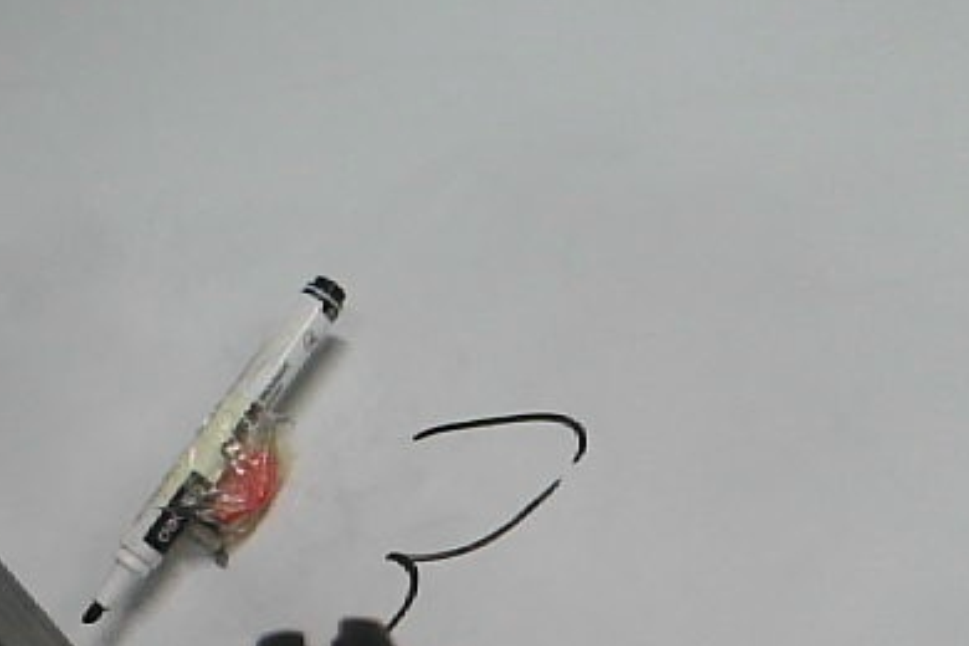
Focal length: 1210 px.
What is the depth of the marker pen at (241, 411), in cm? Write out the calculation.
Physical size ~ 14.0 cm
Endpoints: (87, 623), (335, 284)
Size in the image = sqrt((335 - 87)**2 + (623 - 284)**2) = 420 px
Distance = focal length * physical size / size in the image = 1210 * 14.0 / 420 = 40.3 cm
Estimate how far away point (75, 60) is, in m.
0.66
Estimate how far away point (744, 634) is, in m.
0.30
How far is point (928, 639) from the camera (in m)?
0.28
